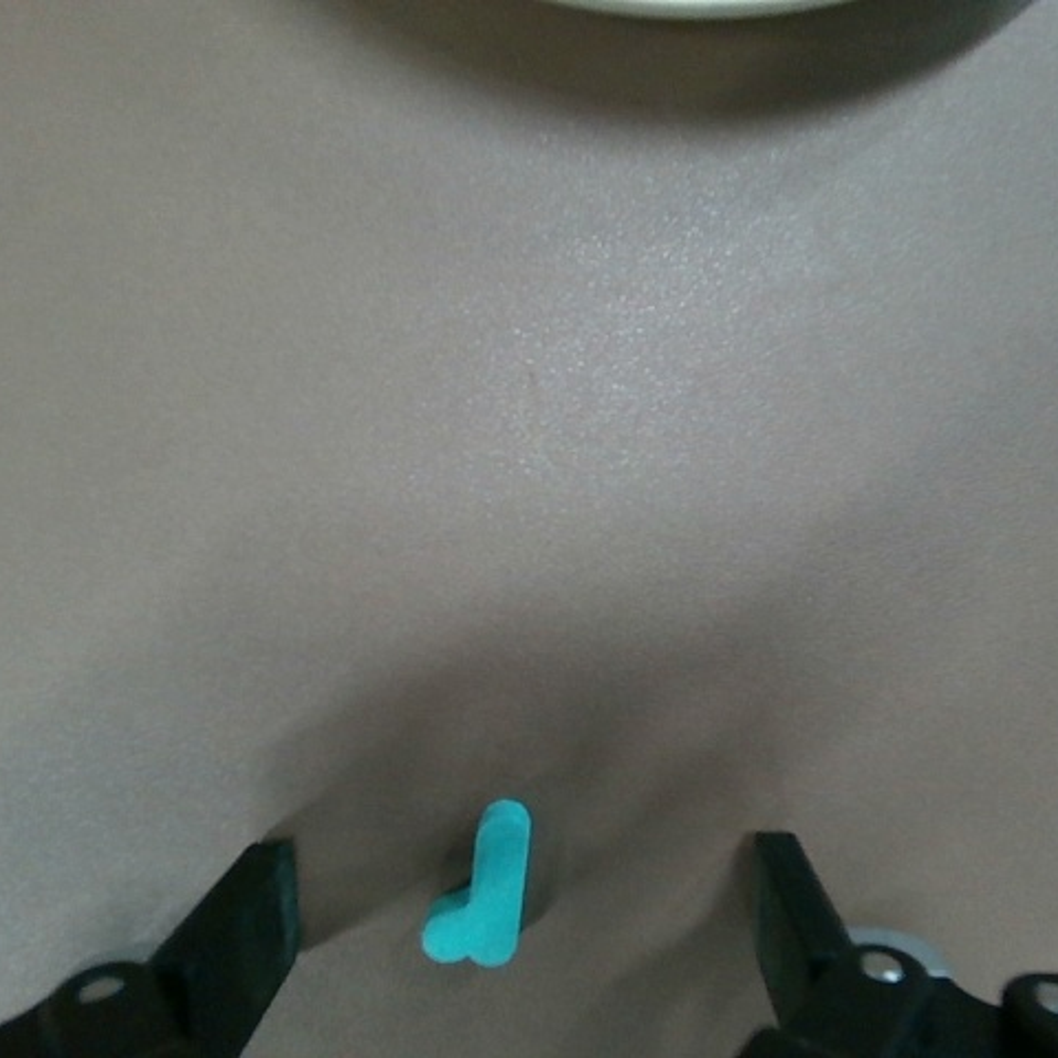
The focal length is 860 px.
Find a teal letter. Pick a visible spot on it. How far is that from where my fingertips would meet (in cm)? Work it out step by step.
Where the fingertips would meet: at (528, 861), depth ≈ 16.4 cm
Teal letter: at (486, 887), depth ≈ 14.1 cm
Forward = object depth - fingertip depth = 14.1 - 16.4 = -2.3 cm
Right of the fingertips ≈ -0.6 cm
Down from the fingertips ≈ -0.5 cm
Total distance = √(forward² + right² + down²) = √((-2.3)² + (-0.6)² + (-0.5)²) = 2.4 cm
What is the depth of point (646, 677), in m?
0.15
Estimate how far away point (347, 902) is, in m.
0.15
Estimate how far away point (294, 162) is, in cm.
14.5
